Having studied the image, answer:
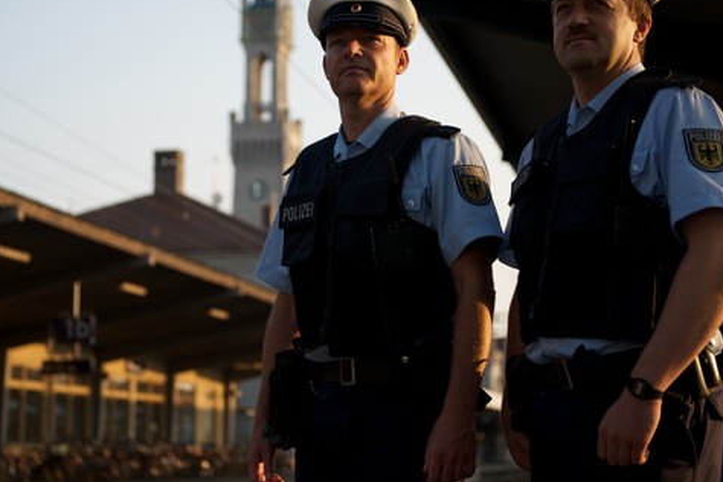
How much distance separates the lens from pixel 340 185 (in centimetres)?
403

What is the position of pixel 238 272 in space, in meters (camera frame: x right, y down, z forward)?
(-5.76, 1.47, 69.47)

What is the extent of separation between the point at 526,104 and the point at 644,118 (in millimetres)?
15205

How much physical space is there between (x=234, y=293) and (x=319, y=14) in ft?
96.9

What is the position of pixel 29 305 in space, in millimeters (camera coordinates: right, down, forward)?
(-6961, 1364, 30901)

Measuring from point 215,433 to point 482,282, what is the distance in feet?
155

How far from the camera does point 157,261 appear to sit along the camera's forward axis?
28.2m

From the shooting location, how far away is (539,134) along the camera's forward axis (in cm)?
372

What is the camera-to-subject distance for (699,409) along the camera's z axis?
3.15 m

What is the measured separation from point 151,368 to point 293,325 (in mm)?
39363

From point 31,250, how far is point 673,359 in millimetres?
23704

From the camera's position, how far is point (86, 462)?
30652mm

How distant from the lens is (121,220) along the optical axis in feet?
235

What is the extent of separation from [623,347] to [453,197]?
0.76 metres

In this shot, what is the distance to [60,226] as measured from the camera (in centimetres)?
2351

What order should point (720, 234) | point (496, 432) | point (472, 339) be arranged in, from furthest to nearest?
point (496, 432) > point (472, 339) > point (720, 234)

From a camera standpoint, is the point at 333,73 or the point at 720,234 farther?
the point at 333,73

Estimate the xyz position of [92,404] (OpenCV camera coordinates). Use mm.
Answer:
(-6976, 4253, 38270)

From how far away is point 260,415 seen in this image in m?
4.20

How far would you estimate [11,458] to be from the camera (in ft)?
90.1

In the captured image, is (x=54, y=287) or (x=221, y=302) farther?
(x=221, y=302)

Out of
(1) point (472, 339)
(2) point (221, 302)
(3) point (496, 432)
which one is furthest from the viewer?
(3) point (496, 432)

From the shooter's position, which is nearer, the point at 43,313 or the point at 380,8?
the point at 380,8
